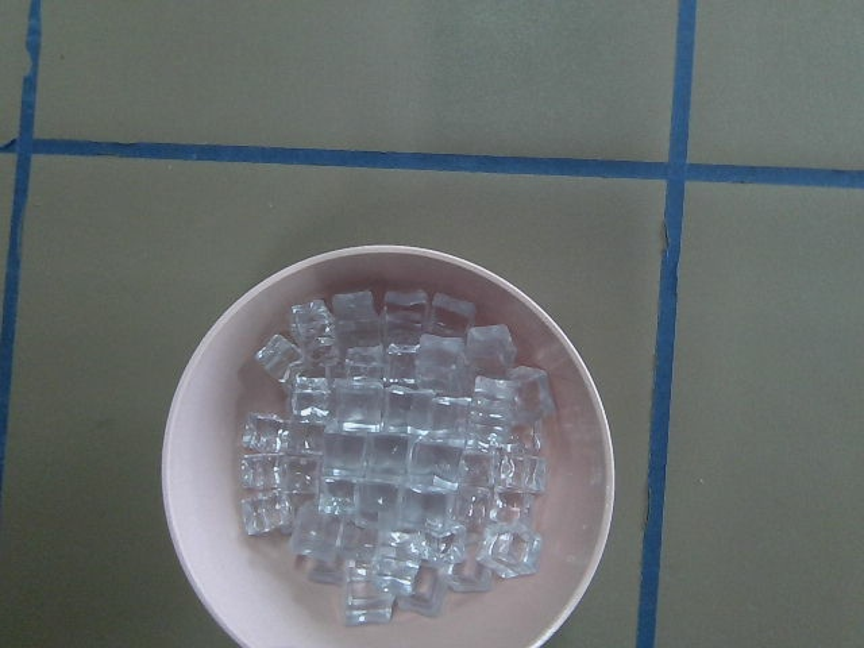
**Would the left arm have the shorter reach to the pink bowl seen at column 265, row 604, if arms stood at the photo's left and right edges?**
Yes

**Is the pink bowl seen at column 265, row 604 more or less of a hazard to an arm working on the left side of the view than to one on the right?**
More

